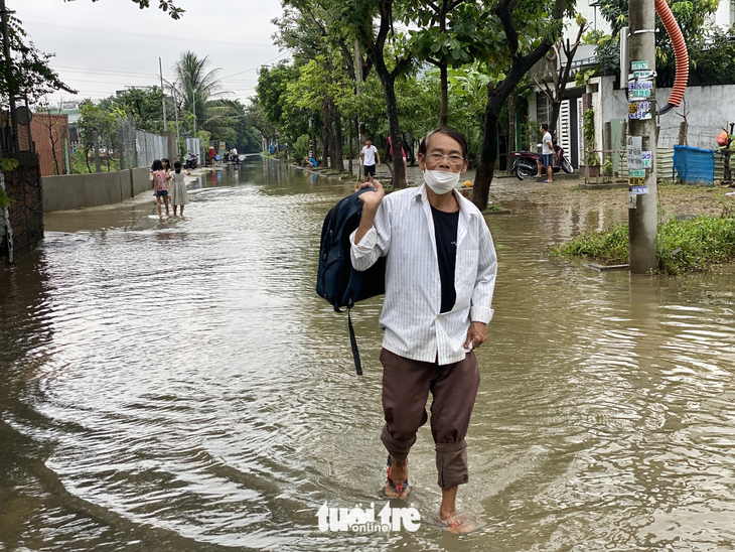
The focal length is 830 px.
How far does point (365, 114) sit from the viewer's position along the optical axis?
1067 inches

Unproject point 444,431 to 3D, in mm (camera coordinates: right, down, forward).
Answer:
(328, 663, 3537)

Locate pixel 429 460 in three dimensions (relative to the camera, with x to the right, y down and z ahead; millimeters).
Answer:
(325, 970, 4359)

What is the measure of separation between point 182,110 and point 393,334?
77.3 meters

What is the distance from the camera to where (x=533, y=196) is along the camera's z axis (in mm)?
20359

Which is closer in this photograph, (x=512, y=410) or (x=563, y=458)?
(x=563, y=458)

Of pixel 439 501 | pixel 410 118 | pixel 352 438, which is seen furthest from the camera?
pixel 410 118

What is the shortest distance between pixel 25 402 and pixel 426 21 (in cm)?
1311

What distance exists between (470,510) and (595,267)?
6388 millimetres

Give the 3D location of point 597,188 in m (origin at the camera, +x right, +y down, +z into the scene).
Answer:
(5.72, -2.16, 20.62)

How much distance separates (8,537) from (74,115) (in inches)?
2550

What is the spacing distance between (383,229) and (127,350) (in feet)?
13.2

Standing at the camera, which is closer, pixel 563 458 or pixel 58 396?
pixel 563 458

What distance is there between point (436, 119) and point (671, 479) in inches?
1002

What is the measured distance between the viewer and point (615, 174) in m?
22.2

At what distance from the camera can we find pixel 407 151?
140 ft

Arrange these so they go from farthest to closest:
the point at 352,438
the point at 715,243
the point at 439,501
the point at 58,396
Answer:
the point at 715,243
the point at 58,396
the point at 352,438
the point at 439,501

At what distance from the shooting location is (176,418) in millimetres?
5113

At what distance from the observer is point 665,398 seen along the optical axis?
5.12 metres

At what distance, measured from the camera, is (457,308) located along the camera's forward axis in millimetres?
3547

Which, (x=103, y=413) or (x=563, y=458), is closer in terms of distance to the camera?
(x=563, y=458)

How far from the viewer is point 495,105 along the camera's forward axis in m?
15.4

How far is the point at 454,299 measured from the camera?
3543 millimetres
